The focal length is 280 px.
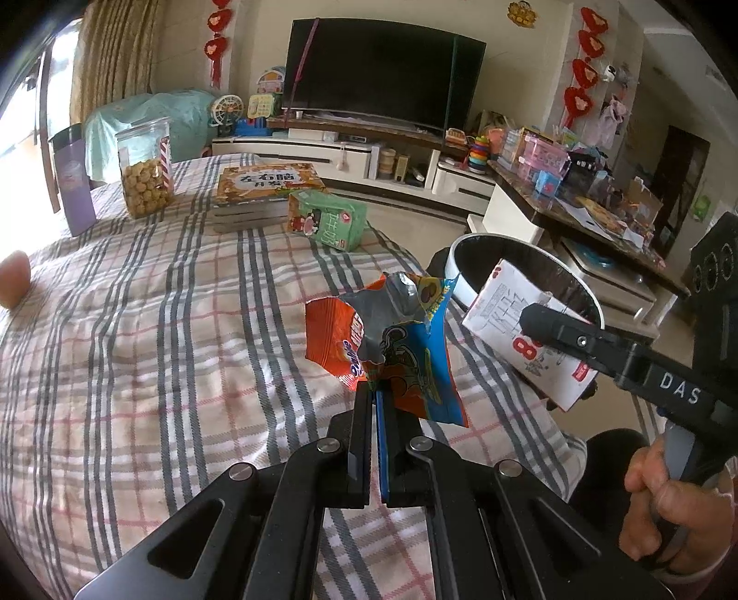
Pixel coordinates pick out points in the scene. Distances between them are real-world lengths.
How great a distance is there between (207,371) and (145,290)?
0.129 meters

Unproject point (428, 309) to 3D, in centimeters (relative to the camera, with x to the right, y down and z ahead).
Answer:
(2.0, -0.2, 10.4)

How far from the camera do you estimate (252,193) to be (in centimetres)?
32.8

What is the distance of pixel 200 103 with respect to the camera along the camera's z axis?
1.260 metres

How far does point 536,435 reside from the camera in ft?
0.569

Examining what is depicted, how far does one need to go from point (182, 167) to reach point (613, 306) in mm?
1637

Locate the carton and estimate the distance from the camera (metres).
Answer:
(521, 342), 0.139 metres

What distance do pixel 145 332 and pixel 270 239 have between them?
16.4 centimetres

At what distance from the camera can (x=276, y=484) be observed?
0.211 feet

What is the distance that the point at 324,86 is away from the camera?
1.314 metres

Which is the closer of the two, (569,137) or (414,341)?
(414,341)

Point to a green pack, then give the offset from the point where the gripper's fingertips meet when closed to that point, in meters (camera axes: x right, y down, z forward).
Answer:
(330,219), offset (-0.045, -0.135, 0.150)

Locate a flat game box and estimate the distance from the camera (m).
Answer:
(265,189), 0.341 m

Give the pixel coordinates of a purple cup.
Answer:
(74, 185)

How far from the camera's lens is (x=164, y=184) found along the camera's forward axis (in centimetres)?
31.5

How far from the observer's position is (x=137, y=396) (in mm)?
144

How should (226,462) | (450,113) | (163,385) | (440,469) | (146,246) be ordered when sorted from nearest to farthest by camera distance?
(440,469) < (226,462) < (163,385) < (146,246) < (450,113)

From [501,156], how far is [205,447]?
1.547 m

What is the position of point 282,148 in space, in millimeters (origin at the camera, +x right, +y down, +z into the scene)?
(-569, -1046, 1481)

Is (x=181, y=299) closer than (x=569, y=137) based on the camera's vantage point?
Yes

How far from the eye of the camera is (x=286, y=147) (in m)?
1.474

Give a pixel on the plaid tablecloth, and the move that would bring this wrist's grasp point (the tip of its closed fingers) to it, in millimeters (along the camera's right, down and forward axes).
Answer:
(162, 346), offset (-165, -11, 45)
